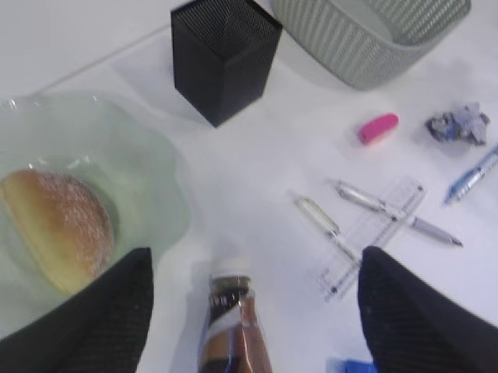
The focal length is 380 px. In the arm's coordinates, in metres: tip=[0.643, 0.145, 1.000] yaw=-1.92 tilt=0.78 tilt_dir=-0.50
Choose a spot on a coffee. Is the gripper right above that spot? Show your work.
Coffee: at (233, 327)
Where the gripper would land: (214, 310)
Error right in the picture ~ 0.014 m
Error up in the picture ~ -0.012 m
Picture right, in the arm's axes = (cos(yaw), sin(yaw)) = (cos(-1.92), sin(-1.92)) = (-0.342, -0.940)
Picture up, in the arm's axes = (-sin(yaw), cos(yaw)) = (0.940, -0.342)
Move = error right * picture right + error up * picture up = 0.014 * (-0.342, -0.940) + (-0.012) * (0.940, -0.342) = (-0.016, -0.009) m
Goal = tip + move = (0.643, 0.145) + (-0.016, -0.009) = (0.627, 0.136) m
Length of the move = sqrt((-0.016)**2 + (-0.009)**2) = 0.018 m
Lined up (within 0.02 m)? 0.018 < 0.02, so yes
